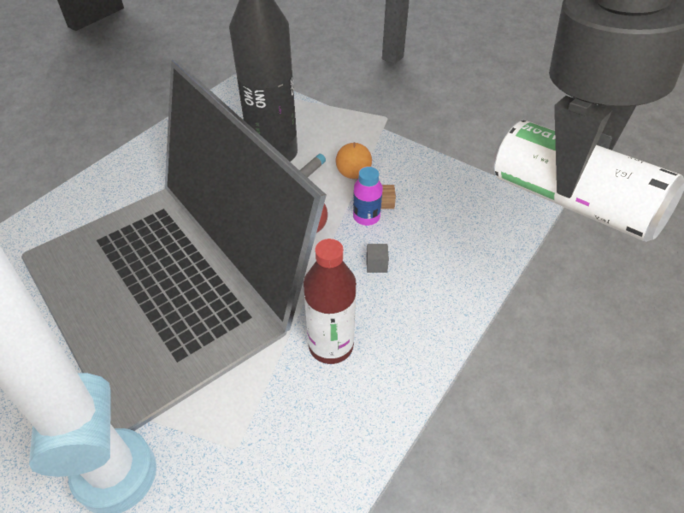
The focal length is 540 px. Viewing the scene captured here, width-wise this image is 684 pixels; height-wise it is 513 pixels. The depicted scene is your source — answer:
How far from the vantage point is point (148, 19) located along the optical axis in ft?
8.519

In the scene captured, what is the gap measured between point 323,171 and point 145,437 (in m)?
0.513

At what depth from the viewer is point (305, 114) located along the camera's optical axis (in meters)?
1.055

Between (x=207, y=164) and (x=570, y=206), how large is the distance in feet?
1.665

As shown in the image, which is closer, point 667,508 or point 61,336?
point 61,336

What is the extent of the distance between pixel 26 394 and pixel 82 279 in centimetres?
39.3

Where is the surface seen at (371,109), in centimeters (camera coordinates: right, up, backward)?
(11.5, 57.6, -212.7)

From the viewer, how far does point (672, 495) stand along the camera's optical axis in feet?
3.898

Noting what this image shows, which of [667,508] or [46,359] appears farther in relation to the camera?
[667,508]

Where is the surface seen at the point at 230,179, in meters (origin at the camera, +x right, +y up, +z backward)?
(-0.149, 0.102, -0.726)

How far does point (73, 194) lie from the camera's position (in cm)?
90.4

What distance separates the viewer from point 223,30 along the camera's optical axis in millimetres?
2530

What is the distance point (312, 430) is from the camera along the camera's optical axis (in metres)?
0.642

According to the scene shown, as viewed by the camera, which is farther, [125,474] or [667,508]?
[667,508]

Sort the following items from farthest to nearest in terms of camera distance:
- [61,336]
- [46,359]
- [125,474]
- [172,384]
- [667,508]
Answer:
[667,508] > [61,336] > [172,384] > [125,474] > [46,359]

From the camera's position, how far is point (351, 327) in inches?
26.02

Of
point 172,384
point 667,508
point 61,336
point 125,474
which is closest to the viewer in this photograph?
point 125,474

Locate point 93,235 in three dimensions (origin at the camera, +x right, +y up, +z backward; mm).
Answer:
(-378, 32, -827)

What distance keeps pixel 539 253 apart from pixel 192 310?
1.212m

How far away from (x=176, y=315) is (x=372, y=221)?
32.7 centimetres

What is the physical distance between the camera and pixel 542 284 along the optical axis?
5.140ft

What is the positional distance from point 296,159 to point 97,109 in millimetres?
1494

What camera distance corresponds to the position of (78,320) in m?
0.727
